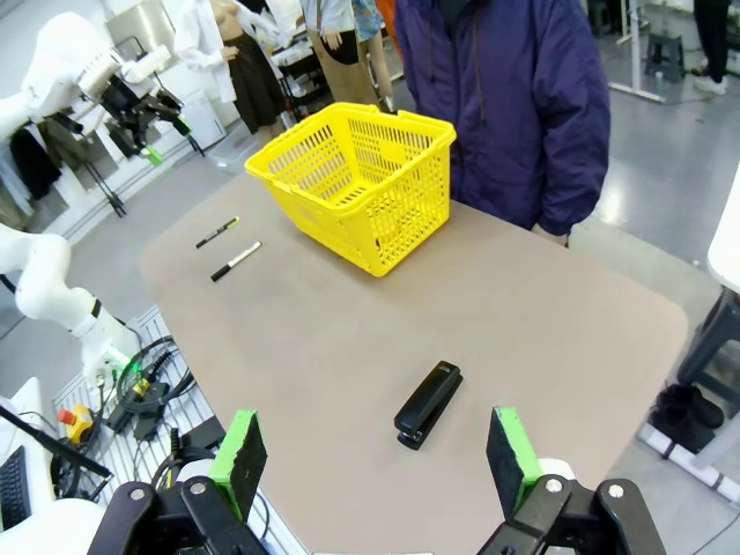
Input: Which object lies further away from the lens, the spot at pixel column 81, row 416 or the stapler at column 428, row 405? Format: JSON
Output: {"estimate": "spot at pixel column 81, row 416"}
Input: Which one is closer up, the spot at pixel column 155, row 131 or the spot at pixel column 611, row 332? Format: JSON
Output: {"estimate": "spot at pixel column 611, row 332"}
Input: Please tell me whether the spot at pixel column 371, row 450 or the spot at pixel column 80, row 246 is farther from the camera. Format: JSON
Output: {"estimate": "spot at pixel column 80, row 246"}
Input: Say whether the spot at pixel column 664, row 73 is located less than 4.3 m from the camera that shot this. Format: JSON
Output: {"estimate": true}
Input: What is the distance between the camera and the spot at pixel column 283, row 332? (Unit: meters) Format: JSON
Output: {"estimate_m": 0.714}
